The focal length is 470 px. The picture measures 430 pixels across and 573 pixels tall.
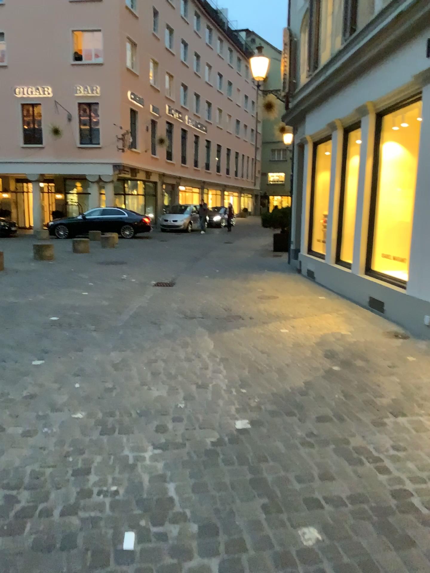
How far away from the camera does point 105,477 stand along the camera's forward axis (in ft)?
7.65

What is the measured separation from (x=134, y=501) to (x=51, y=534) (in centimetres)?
38

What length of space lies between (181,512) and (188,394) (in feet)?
4.35

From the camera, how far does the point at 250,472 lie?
2371mm

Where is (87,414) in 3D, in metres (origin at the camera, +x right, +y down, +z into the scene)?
(-0.82, 0.86, 3.05)

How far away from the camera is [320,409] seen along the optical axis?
3096 millimetres

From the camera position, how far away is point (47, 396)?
334 cm

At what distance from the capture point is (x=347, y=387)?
11.4 ft

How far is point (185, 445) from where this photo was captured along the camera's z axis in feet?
8.65

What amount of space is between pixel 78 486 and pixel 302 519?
105 cm

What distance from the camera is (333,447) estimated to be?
260 cm

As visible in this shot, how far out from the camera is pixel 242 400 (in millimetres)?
3254

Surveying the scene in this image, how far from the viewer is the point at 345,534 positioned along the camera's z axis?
6.27ft

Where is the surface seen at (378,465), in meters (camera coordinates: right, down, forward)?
(0.84, 0.95, 2.43)

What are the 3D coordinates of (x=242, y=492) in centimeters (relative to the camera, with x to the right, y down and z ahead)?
(13, 99, 221)
